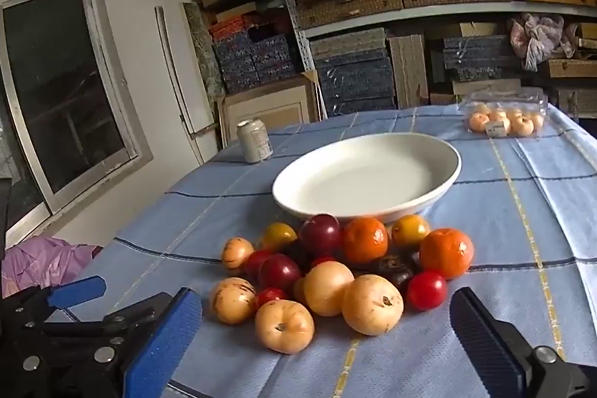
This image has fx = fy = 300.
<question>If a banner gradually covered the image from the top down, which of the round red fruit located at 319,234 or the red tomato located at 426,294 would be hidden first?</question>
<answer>the round red fruit</answer>
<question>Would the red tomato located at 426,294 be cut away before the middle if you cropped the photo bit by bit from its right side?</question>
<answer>yes</answer>
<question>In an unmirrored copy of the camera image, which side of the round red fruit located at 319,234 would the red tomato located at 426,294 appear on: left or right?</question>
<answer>right</answer>
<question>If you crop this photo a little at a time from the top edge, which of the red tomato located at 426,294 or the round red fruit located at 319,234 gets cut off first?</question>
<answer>the round red fruit</answer>
